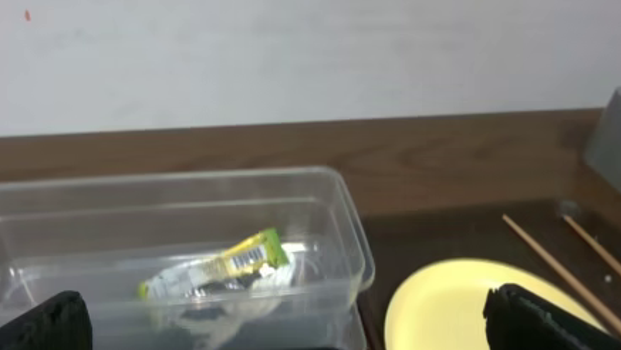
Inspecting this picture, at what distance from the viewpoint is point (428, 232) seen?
0.496m

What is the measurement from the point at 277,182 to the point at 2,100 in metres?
0.405

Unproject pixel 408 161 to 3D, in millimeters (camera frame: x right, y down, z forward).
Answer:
(125, -18, 604)

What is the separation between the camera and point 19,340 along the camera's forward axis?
74mm

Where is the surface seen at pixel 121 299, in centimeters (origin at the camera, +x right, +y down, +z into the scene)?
(-16.4, 10.7, 39.6)

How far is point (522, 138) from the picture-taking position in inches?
26.29

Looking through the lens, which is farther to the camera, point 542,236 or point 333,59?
point 333,59

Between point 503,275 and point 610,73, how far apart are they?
18.30 inches

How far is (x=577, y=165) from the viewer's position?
621mm

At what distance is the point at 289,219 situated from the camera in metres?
0.429

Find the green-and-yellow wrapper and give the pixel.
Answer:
(218, 268)

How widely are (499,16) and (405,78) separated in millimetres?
147

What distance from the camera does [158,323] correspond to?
30.2 centimetres

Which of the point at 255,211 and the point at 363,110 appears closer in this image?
the point at 255,211

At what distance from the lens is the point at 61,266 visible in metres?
0.412

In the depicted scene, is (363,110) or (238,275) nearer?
(238,275)

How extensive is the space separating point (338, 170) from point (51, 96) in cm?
37.7

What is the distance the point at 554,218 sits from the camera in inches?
20.71
